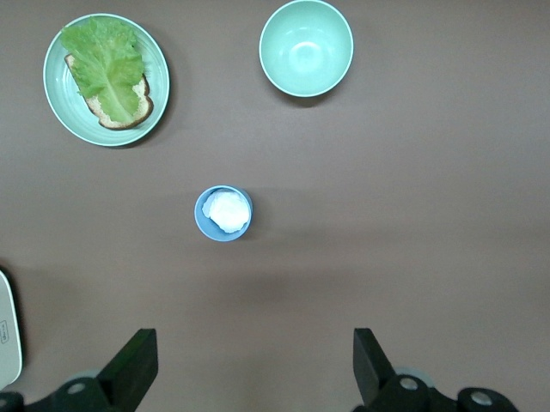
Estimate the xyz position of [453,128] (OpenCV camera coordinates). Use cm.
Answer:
(28.4, -13.2, 53.4)

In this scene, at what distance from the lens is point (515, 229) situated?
555 millimetres

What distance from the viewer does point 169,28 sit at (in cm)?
52.5

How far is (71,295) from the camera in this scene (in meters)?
0.594

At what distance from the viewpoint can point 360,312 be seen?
0.583m

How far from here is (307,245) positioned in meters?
0.569

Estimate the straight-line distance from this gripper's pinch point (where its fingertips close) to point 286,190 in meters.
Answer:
0.405

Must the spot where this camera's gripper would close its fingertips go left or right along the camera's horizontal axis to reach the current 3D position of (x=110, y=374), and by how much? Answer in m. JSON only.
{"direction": "left", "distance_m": 0.048}

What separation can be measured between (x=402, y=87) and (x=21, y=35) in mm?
616

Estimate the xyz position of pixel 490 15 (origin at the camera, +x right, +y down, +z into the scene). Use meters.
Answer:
(0.327, -0.300, 0.509)

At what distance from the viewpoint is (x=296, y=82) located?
20.38 inches

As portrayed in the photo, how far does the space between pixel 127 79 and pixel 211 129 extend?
0.485ft

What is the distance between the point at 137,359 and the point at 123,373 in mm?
12

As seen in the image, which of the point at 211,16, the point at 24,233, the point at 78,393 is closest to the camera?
the point at 78,393

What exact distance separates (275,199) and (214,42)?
0.269 meters

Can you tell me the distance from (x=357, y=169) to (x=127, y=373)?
483 millimetres

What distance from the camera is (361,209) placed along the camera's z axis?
558mm

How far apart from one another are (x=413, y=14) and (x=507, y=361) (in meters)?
0.614

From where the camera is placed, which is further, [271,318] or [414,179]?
[271,318]

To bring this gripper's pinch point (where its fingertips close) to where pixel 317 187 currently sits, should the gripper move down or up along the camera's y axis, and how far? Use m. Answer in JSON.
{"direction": "up", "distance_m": 0.099}

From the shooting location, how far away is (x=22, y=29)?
53.1 centimetres

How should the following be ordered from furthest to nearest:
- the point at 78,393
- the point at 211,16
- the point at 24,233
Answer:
1. the point at 24,233
2. the point at 211,16
3. the point at 78,393

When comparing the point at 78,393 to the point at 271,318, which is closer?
the point at 78,393

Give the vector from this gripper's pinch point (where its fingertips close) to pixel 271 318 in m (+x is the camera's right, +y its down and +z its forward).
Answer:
(-0.001, 0.131, 0.426)

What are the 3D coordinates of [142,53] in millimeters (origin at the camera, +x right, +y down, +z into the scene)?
(-214, -247, 522)

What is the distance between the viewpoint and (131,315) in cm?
59.7
